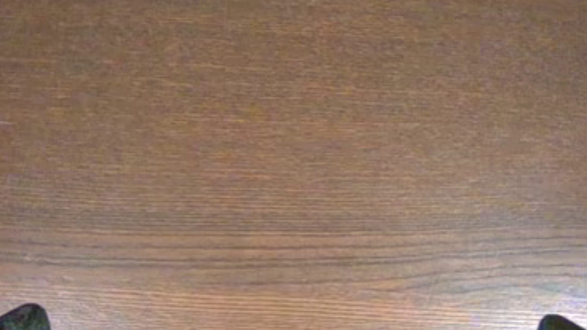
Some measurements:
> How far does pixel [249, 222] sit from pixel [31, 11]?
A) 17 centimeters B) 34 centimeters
A
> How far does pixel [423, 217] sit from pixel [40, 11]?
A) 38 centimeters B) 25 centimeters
B
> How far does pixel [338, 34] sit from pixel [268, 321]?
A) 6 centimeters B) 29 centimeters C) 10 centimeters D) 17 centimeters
D
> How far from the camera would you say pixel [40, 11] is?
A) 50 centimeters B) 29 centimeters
B
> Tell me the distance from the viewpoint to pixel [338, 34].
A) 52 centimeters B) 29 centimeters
B
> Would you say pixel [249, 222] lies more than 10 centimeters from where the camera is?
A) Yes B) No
A
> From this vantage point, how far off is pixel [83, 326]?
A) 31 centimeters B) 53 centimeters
A
